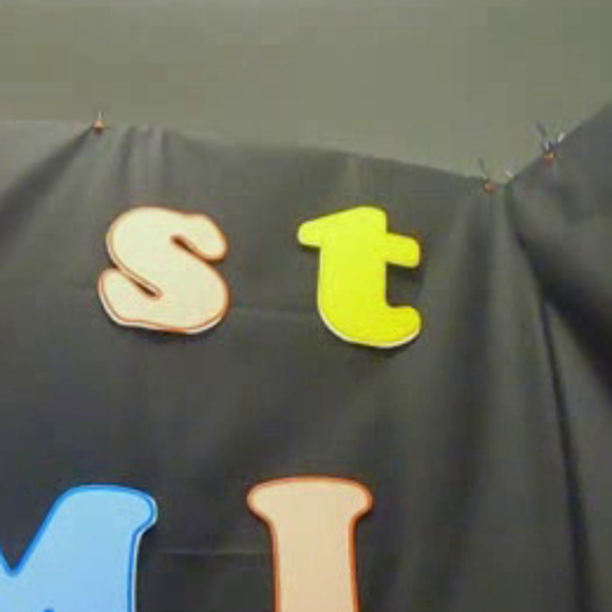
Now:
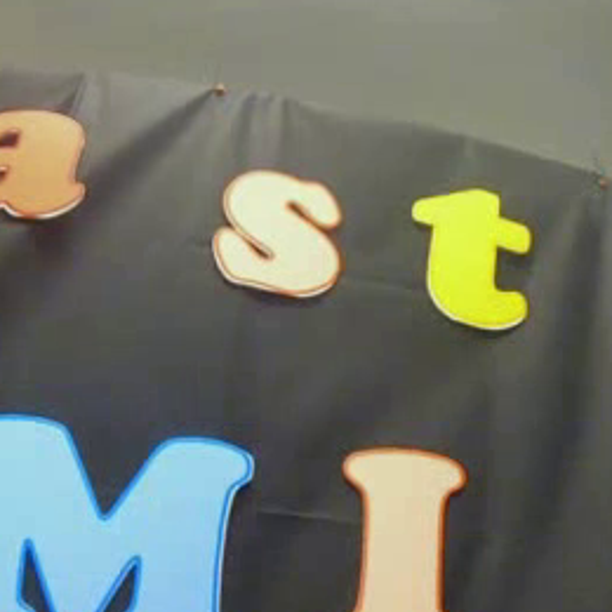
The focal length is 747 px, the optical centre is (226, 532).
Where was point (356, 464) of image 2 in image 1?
[260, 496]
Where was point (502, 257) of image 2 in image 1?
[392, 273]
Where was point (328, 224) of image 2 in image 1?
[214, 256]
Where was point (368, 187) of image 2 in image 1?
[252, 213]
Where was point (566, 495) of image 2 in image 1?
[475, 506]
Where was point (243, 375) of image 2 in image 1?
[139, 417]
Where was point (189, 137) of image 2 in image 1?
[70, 178]
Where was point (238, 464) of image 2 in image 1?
[142, 508]
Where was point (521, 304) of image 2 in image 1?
[414, 319]
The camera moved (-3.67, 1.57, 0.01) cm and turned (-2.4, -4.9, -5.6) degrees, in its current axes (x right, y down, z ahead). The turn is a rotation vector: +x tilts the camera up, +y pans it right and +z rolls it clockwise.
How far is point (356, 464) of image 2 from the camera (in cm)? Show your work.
Same point in image 1: (260, 496)
Lens distortion: too large to triangulate
Depth by eye: about 94.3 cm
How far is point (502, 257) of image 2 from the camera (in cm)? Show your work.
Same point in image 1: (392, 273)
Lens distortion: too large to triangulate
Depth by eye: about 105.0 cm
